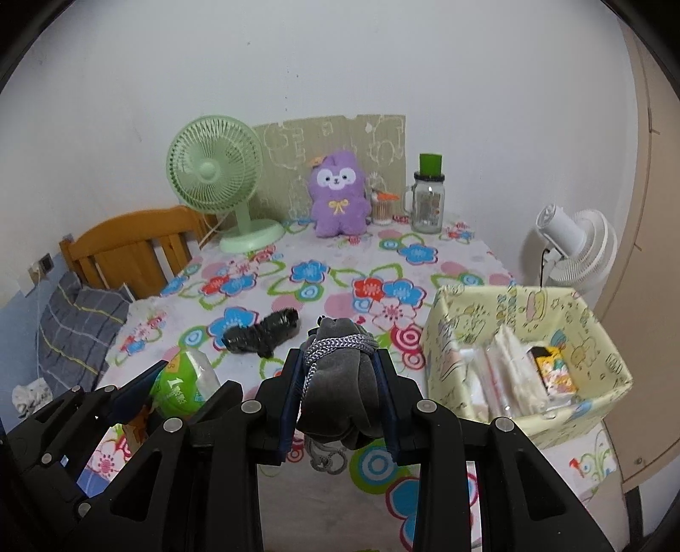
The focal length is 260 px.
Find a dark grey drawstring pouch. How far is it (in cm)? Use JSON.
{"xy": [341, 405], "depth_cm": 9.1}
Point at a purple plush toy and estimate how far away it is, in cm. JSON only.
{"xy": [341, 207], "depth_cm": 56.5}
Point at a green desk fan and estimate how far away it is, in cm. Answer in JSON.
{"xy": [216, 154], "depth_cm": 40.9}
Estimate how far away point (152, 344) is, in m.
0.34
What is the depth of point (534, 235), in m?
0.70
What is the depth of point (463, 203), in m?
0.67
